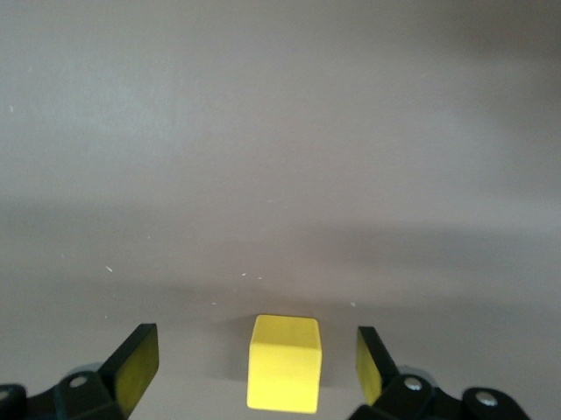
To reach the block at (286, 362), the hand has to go right.
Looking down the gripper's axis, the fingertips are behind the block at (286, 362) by 5 centimeters.
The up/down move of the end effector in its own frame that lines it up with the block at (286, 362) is 5 centimeters down.
